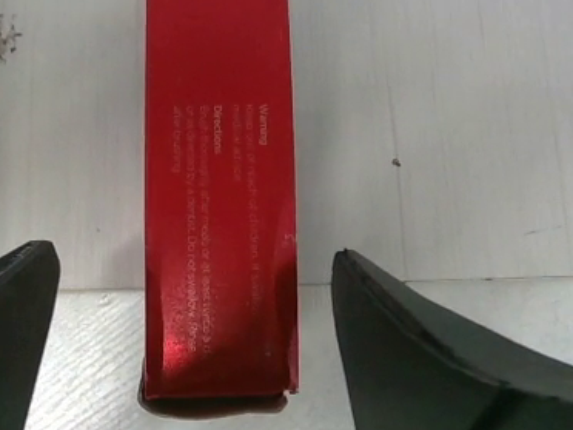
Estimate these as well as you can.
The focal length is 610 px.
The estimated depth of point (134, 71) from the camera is 20.6 cm.
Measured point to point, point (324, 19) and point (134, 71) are 7.0 cm apart.
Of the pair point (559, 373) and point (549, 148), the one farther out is point (549, 148).
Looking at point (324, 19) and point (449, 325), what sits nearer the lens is point (449, 325).
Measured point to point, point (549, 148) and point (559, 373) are 15.0 cm apart.
